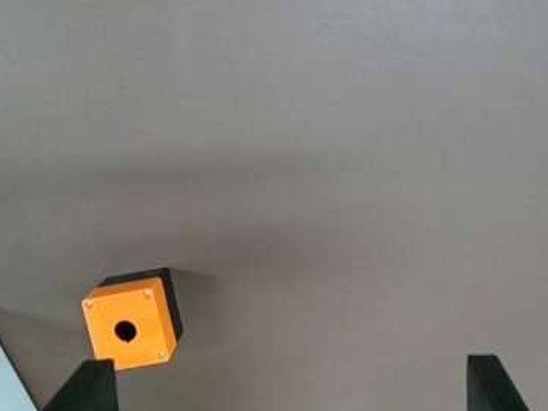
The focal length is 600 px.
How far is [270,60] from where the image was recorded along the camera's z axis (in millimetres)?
599

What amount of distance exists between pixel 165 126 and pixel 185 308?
19.9 cm

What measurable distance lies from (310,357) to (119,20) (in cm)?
41.1

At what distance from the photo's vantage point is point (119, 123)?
0.628 metres

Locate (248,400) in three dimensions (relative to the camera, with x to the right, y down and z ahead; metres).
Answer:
(-0.026, 0.216, 0.692)

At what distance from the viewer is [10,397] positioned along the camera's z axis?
67.7 centimetres

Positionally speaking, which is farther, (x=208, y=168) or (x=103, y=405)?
(x=208, y=168)

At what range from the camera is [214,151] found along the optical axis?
62.7 centimetres

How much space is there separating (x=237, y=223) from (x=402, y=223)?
17.5 centimetres

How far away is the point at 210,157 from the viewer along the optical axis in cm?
62.9

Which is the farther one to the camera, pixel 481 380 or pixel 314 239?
pixel 314 239

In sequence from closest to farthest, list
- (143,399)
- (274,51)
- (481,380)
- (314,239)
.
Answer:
(481,380) < (274,51) < (314,239) < (143,399)

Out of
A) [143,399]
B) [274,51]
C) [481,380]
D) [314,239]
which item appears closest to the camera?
[481,380]

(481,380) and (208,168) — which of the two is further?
(208,168)

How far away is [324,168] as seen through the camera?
2.039 feet

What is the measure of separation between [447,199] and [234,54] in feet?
0.877

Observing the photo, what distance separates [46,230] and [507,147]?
1.622 ft

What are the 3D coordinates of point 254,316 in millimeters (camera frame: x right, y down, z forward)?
(-19, 119, 667)

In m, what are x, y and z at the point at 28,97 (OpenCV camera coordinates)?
(-0.251, -0.112, 0.630)

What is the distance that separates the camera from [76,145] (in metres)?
0.638

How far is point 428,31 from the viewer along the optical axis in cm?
57.8

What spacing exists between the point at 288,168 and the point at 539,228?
27.5 cm

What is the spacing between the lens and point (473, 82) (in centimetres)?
58.6
